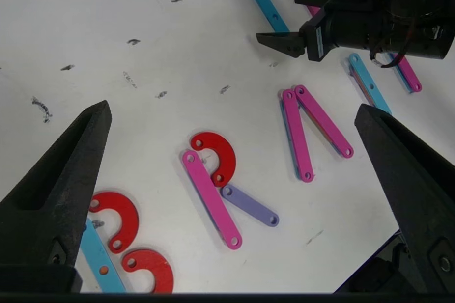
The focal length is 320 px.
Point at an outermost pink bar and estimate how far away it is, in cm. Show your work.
Pixel: (313, 108)
Opposite edges: (295, 86), (351, 156)
Span in the image = sqrt((351 - 295)^2 + (156 - 86)^2) = 90 px
Actual span: about 13.1 cm
Depth = focal length * actual span / span in the image = 320 * 13.1 / 90 = 46.6 cm
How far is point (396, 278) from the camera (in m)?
0.518
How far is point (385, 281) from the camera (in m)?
0.512
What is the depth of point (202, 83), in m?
0.419
